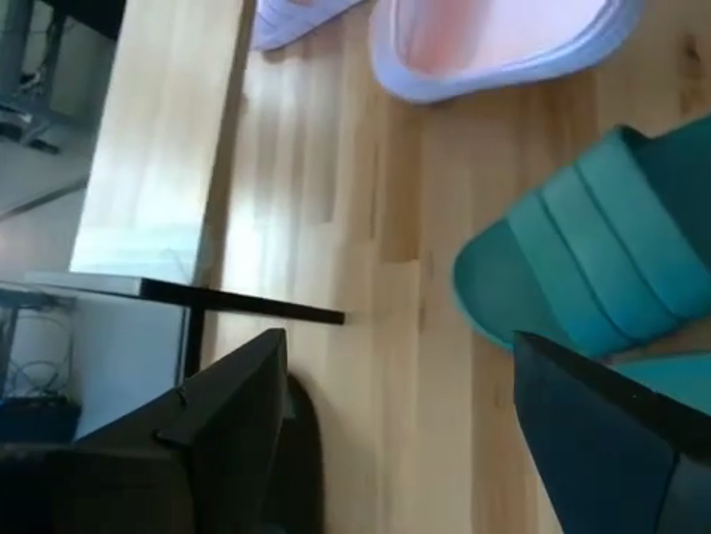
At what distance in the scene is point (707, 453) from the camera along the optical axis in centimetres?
5.6

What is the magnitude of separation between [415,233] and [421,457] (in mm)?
167

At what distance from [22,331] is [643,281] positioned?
3226mm

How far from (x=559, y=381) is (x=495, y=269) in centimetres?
24.2

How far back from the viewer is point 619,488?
68 millimetres

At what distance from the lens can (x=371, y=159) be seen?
425mm

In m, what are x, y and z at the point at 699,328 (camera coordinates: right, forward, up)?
(0.184, 0.250, -0.033)

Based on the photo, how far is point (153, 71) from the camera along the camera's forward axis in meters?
0.401

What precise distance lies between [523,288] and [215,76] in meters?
0.254

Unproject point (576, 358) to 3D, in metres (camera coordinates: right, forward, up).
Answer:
(0.042, 0.090, -0.017)

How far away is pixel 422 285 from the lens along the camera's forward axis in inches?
14.42

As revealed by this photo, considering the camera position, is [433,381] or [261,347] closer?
[261,347]

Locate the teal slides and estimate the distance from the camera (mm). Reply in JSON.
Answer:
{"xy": [656, 254], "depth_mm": 218}

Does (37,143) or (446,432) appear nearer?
(446,432)

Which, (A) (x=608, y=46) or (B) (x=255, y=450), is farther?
(A) (x=608, y=46)

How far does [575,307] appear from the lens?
0.822 feet

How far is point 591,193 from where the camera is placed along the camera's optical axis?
0.801 ft

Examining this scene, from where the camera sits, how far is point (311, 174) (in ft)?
1.543
